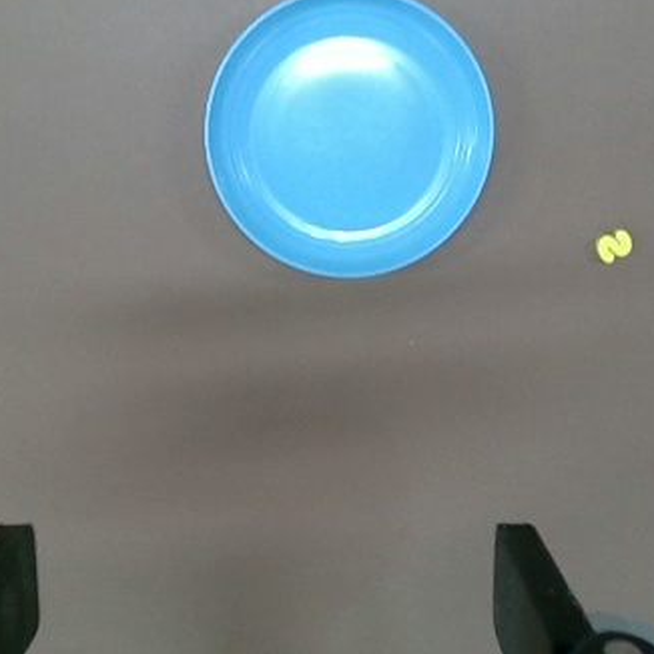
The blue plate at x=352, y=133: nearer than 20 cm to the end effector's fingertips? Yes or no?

no

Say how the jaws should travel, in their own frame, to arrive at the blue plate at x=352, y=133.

right: 3.4 cm, up: 10.8 cm, forward: 39.5 cm

